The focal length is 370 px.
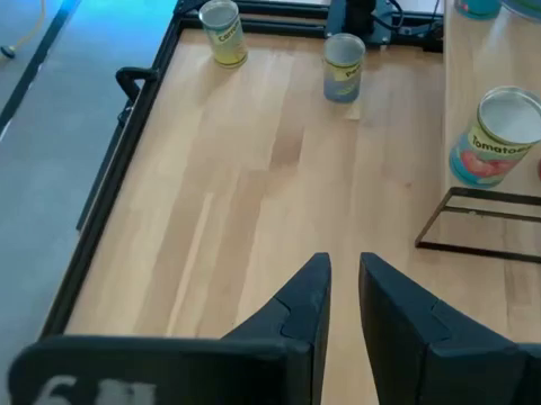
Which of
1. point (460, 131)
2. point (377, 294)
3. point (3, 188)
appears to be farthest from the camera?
point (3, 188)

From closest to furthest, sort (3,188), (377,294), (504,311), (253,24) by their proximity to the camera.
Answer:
(377,294), (504,311), (253,24), (3,188)

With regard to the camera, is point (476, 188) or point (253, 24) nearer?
point (476, 188)

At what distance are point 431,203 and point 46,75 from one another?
206.8 centimetres

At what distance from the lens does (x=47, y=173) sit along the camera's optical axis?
66.46 inches

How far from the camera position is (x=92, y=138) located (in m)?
1.743

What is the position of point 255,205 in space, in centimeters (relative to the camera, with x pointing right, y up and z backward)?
(-2.3, -0.5, -59.5)

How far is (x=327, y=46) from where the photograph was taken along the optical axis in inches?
23.19

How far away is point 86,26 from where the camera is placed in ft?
6.885

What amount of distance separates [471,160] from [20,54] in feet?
7.788

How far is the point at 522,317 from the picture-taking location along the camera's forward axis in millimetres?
472

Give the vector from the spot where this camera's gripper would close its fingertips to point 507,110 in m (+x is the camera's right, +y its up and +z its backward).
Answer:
(0.212, 0.111, -0.229)

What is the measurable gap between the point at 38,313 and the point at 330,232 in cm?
132.1

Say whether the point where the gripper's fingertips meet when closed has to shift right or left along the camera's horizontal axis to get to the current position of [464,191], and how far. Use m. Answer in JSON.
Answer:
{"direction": "right", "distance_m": 0.187}

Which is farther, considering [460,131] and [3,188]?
[3,188]

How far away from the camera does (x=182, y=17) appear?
773 mm

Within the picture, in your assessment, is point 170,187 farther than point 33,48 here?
No

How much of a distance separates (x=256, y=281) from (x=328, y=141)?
0.882 feet

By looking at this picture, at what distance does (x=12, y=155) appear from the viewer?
69.13 inches

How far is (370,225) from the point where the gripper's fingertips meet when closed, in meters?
0.469

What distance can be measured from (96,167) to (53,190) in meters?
0.196

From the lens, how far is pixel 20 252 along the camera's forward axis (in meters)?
1.536

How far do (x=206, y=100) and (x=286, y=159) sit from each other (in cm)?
20.0

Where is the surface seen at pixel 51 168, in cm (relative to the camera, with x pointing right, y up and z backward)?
(-95.5, 15.0, -169.8)

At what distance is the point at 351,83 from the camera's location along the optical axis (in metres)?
0.613

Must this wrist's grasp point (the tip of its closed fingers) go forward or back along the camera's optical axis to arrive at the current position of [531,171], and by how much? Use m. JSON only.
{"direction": "forward", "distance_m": 0.295}

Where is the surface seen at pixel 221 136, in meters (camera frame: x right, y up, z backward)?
(-0.085, 0.116, -0.659)
